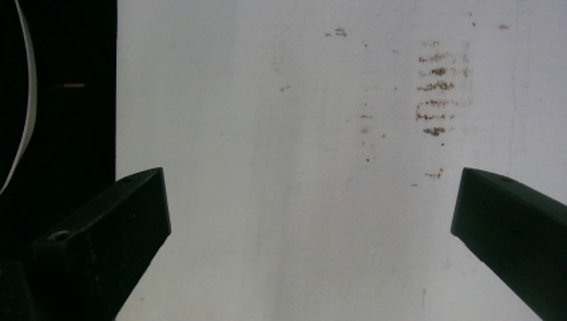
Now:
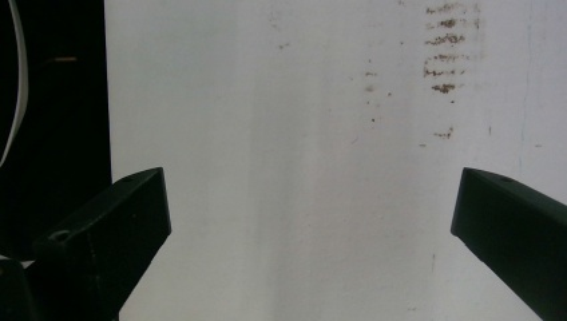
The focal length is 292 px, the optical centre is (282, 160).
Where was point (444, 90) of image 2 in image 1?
[435, 133]
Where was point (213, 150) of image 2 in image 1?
[214, 185]
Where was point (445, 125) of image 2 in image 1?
[436, 165]
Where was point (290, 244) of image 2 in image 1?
[286, 276]
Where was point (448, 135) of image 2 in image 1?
[438, 176]
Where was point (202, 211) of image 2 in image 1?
[202, 244]
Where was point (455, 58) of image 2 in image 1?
[445, 103]
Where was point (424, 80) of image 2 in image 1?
[416, 124]
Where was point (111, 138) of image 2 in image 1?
[117, 171]
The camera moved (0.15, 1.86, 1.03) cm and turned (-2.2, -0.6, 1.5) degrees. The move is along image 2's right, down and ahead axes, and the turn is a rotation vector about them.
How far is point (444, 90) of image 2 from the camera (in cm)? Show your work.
Match in image 1: (435, 133)
Lens distortion: small
Without the rotation = (435, 133) rotated by (2.2, 0.6, -1.5) degrees = (439, 117)
Shift in y = 117 - 90 = 27 px
Pixels from centre = 117 - 160 = -43 px
Depth = (focal length × move down - pixels from centre × move ahead) / shift = (292 × 1.86 - (-43) × 1.03) / 27 = (543.12 - (-44.29)) / 27 = 587.41 / 27 = 21.8 cm
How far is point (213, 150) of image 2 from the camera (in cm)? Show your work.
Match in image 1: (214, 185)
Lens distortion: small
Without the rotation = (214, 185) rotated by (2.2, 0.6, -1.5) degrees = (218, 175)
Shift in y = 175 - 150 = 25 px
Pixels from centre = 175 - 160 = 15 px
Depth = (focal length × move down - pixels from centre × move ahead) / shift = (292 × 1.86 - 15 × 1.03) / 25 = (543.12 - 15.45) / 25 = 527.67 / 25 = 21.1 cm
